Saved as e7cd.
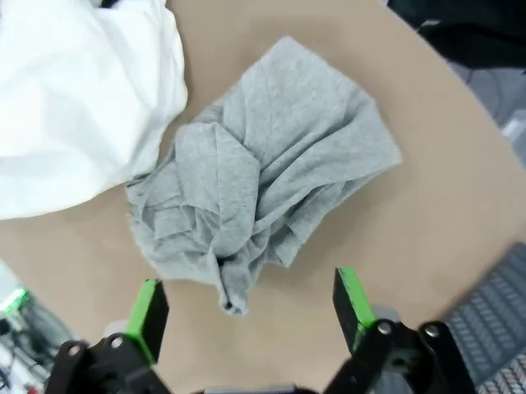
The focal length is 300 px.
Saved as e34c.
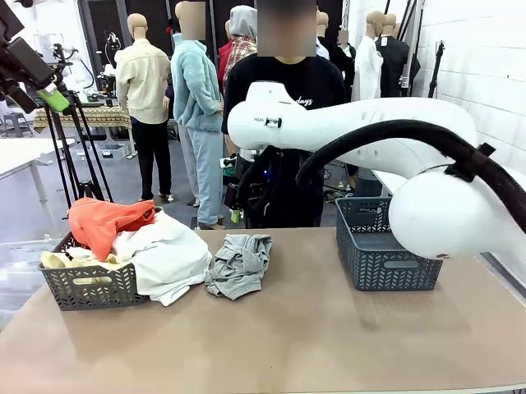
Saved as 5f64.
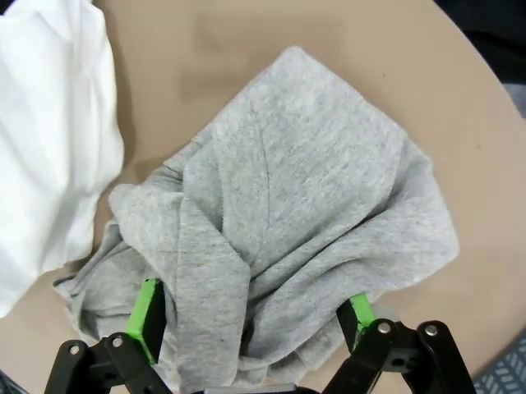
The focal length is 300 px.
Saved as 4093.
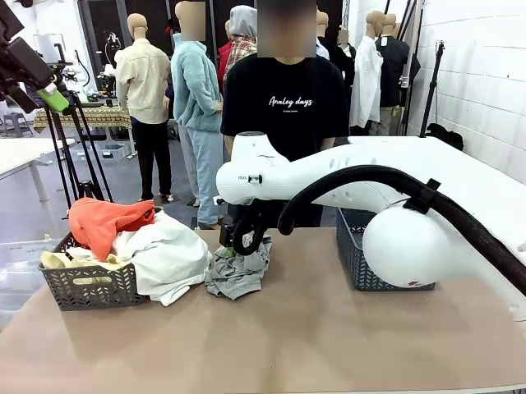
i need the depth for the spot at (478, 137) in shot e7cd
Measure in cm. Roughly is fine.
24 cm
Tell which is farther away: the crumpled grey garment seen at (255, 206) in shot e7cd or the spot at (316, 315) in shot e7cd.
the spot at (316, 315) in shot e7cd
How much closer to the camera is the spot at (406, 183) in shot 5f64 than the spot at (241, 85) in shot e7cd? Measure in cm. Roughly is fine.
9 cm
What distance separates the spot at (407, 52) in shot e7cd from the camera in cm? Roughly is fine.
23 cm
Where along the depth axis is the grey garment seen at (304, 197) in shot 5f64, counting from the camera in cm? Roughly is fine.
12 cm
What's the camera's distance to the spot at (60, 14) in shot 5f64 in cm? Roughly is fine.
9 cm
